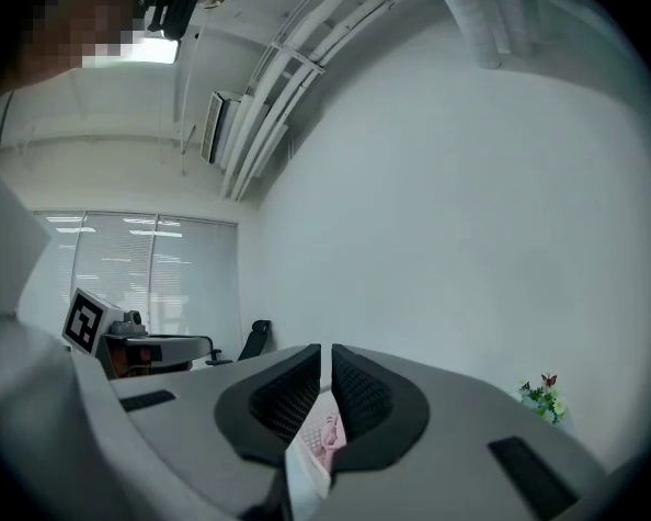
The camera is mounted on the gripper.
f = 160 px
depth of the surface at (299, 273) Answer: about 130 cm
Find out if the surface at (367, 151) is farther than 50 cm from the camera
Answer yes or no. Answer: yes
How far away does the surface at (299, 122) sit from the point where this was shot? Answer: about 149 cm
How much more depth does the surface at (173, 305) have than the surface at (267, 116)? Answer: about 33 cm
